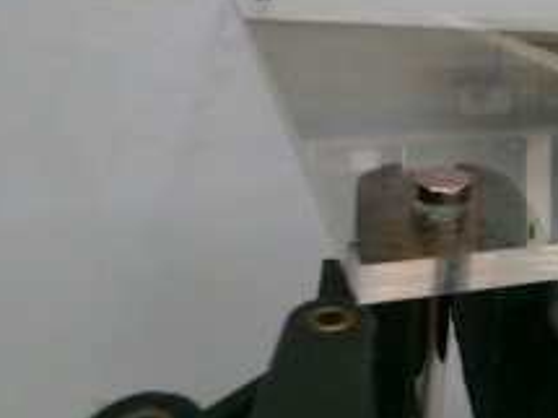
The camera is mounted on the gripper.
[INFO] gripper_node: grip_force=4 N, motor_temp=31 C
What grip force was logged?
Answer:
4 N
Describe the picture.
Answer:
A clear plastic plate with a shiny metal cap near its edge sits above dark gripper-like parts, against a plain pale grey surface.
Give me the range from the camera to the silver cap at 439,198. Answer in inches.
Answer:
~3.3 inches.
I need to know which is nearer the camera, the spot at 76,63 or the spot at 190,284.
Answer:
The spot at 190,284.
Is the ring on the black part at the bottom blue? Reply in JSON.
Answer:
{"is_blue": false, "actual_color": "brass or gold"}
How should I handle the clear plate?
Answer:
Hold it by its edges and avoid scraping it, so the clear surface doesn't get scratched.
